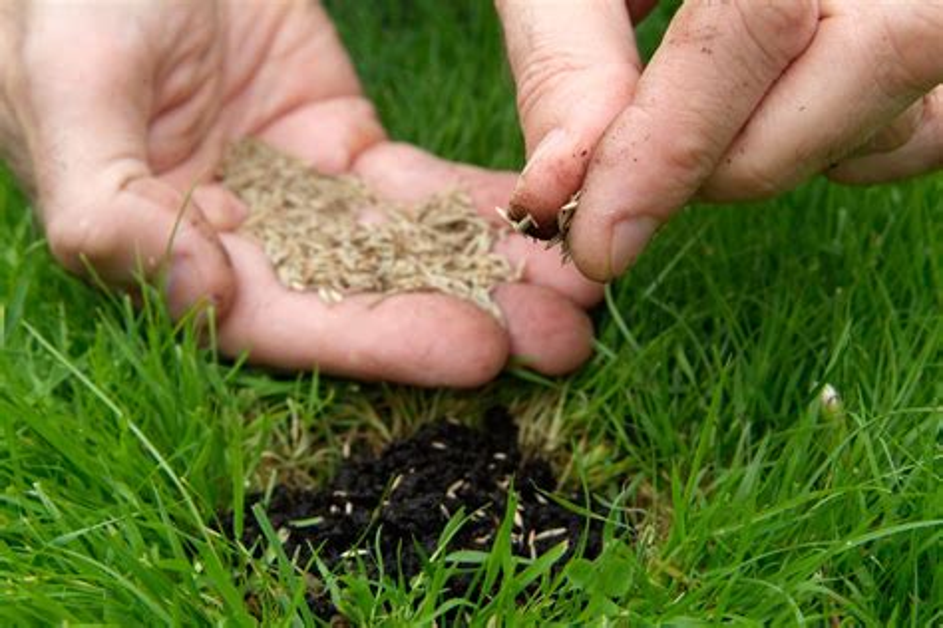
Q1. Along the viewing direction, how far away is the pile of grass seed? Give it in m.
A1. Roughly 0.366 meters.

